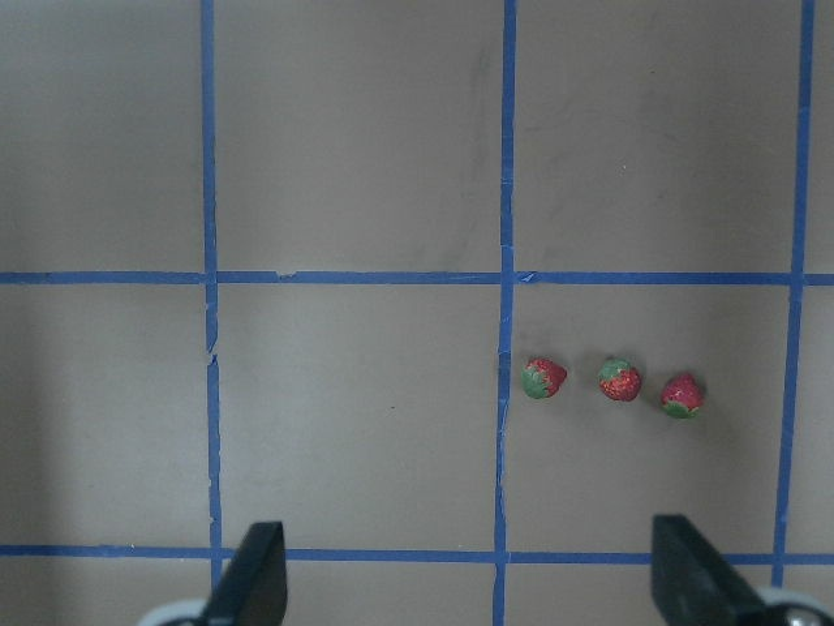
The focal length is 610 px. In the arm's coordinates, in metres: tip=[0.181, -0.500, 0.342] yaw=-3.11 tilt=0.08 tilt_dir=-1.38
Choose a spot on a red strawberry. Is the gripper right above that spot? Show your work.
Red strawberry: pixel (620, 381)
Going straight down, the gripper lands at: (444, 375)
Offset right in the picture ≈ 0.137 m
Offset up in the picture ≈ -0.003 m
Picture right, in the arm's axes = (cos(yaw), sin(yaw)) = (cos(-3.11), sin(-3.11)) = (-1.000, -0.032)
Picture up, in the arm's axes = (-sin(yaw), cos(yaw)) = (0.032, -1.000)
Move = offset right * picture right + offset up * picture up = 0.137 * (-1.000, -0.032) + (-0.003) * (0.032, -1.000) = (-0.137, -0.001) m
Goal = tip + move = (0.181, -0.500) + (-0.137, -0.001) = (0.044, -0.501) m
Length of the move = sqrt((-0.137)^2 + (-0.001)^2) = 0.137 m
Lined up (within 0.02 m)? 0.137 >= 0.02, so no
